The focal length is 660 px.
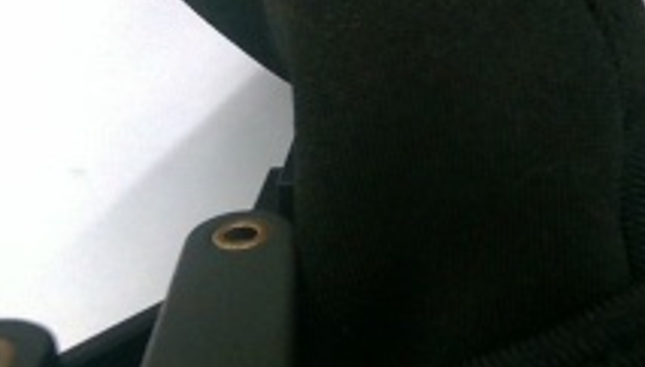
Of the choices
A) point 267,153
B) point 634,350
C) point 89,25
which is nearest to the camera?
point 634,350

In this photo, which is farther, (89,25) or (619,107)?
(89,25)

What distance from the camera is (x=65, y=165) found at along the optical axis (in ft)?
0.630

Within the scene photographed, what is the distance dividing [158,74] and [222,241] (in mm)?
123

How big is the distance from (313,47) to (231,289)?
28mm

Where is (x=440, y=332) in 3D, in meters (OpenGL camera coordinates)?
(0.013, -0.016, -0.072)

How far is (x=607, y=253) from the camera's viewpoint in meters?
0.069

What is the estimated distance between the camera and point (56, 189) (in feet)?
0.624

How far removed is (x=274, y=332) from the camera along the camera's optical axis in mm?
65

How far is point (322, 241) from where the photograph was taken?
0.250 ft

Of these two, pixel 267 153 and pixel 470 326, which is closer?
pixel 470 326

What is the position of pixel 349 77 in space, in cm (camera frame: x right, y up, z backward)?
(0.3, 1.2, -7.2)

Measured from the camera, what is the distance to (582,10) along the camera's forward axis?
6.9 centimetres

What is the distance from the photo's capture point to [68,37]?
204 mm

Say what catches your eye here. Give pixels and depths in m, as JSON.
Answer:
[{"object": "black glove", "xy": [464, 92], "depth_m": 0.069}]

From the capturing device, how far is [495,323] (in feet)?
0.230

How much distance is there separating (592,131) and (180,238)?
0.131m
